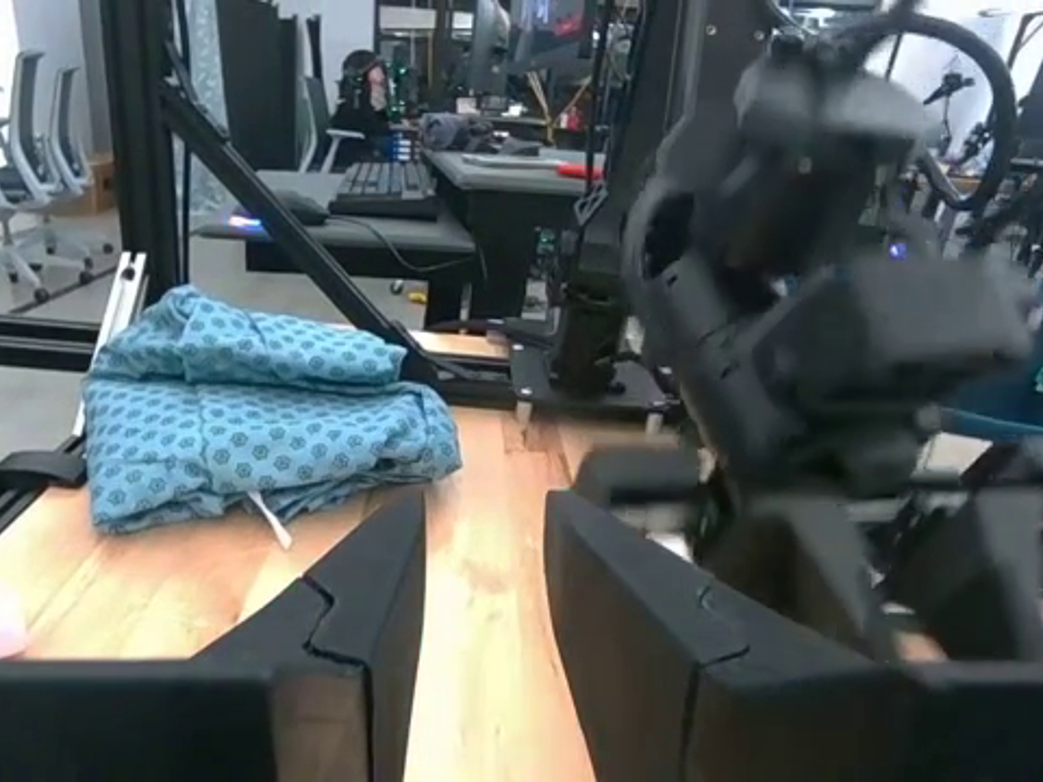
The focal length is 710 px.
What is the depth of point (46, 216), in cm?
377.6
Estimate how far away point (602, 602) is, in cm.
8.2
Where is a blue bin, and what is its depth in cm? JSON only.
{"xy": [1009, 402], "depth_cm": 55.7}
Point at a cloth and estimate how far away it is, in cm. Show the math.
Pixel: (246, 402)
Edge pixels: (86, 414), (430, 390)
Apparent size = √((430 − 86)² + (414 − 390)²) = 345 px
True size ≈ 22.8 cm
Depth = focal length × true size ÷ apparent size = 710 × 22.8 ÷ 345 = 46.9 cm
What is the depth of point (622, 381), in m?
0.604
